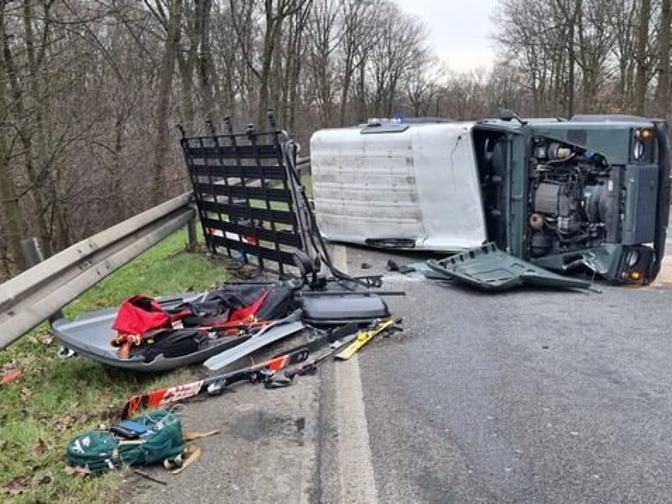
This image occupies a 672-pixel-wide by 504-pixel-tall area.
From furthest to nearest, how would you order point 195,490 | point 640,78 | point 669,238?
point 640,78
point 669,238
point 195,490

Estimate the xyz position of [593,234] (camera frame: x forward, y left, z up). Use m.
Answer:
(7.40, -2.87, 0.20)

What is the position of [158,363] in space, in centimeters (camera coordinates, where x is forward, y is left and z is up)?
(451, 118, -75)

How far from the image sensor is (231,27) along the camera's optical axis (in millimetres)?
28916

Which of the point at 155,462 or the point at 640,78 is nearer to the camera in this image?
the point at 155,462

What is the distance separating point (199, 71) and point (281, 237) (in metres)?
16.1

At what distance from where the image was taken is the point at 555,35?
3850cm

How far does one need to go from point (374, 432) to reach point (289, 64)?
29868mm

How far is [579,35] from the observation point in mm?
36759

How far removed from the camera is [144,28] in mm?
15808

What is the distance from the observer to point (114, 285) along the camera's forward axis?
9.34m

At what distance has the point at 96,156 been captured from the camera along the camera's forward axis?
16261 mm

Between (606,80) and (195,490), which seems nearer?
(195,490)

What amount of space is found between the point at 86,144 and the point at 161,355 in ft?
39.6

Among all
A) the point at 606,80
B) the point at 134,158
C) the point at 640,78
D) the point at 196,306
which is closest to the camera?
the point at 196,306

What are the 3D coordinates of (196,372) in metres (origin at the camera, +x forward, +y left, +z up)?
(4.64, 0.95, -0.83)

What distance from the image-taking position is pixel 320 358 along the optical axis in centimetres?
492

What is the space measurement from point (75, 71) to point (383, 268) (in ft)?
32.8

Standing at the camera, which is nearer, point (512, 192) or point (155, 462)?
point (155, 462)

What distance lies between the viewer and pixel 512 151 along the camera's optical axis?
7.86 m

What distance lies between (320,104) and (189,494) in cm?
4564

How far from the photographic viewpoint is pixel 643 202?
701 centimetres

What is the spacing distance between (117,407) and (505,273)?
443cm
